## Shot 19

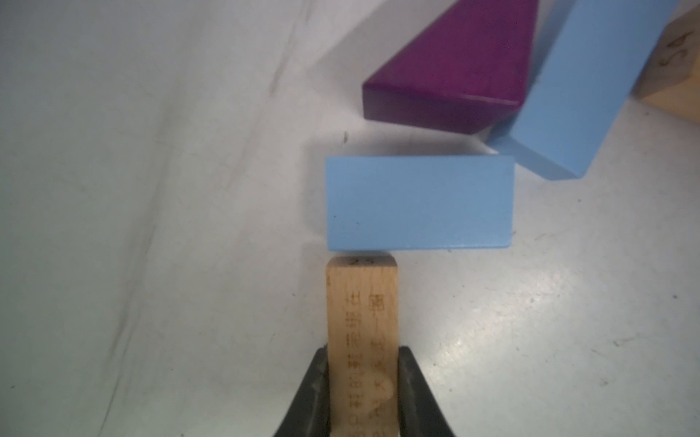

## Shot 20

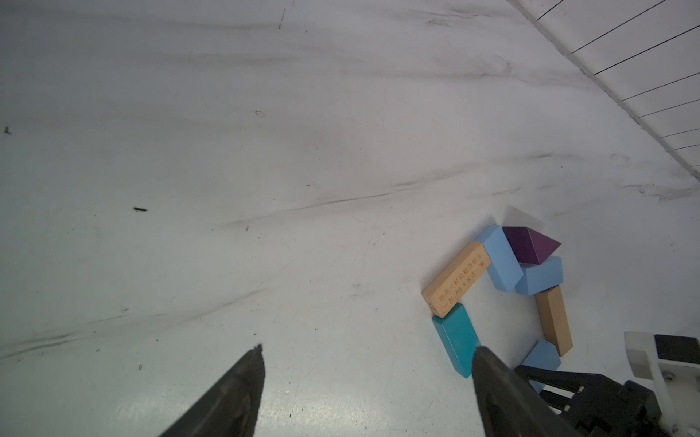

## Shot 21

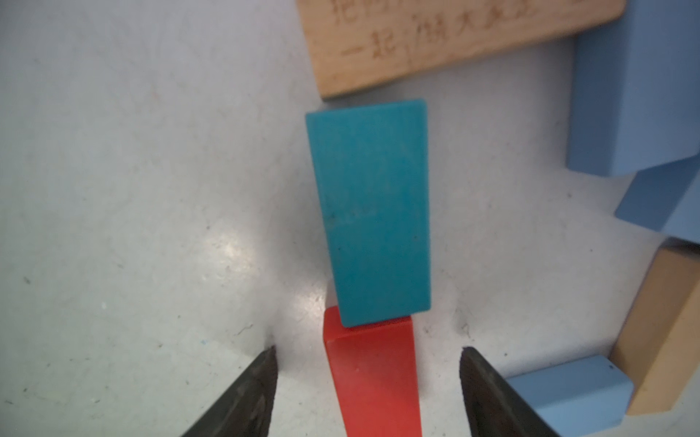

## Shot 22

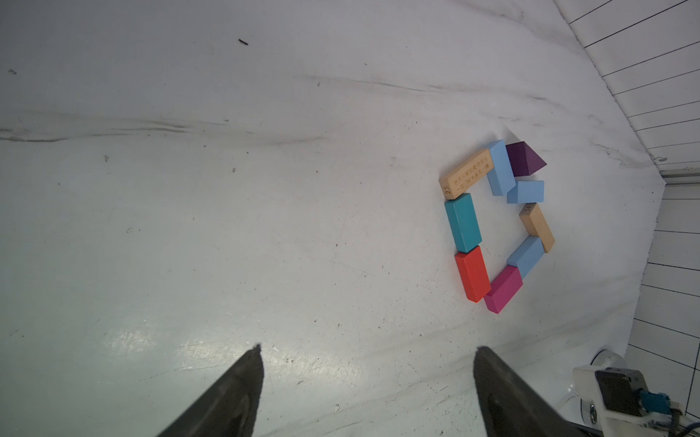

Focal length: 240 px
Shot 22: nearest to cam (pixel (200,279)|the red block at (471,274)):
Pixel (200,279).
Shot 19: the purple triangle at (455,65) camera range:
0.060 meters.
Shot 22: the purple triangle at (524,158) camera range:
0.308 meters.
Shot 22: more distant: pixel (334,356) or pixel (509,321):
Pixel (509,321).
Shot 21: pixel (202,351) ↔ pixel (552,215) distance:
0.131 meters.
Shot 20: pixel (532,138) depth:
0.322 meters.
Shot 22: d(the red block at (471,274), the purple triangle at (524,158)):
0.151 meters.
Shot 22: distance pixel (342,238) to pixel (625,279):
0.706 meters.
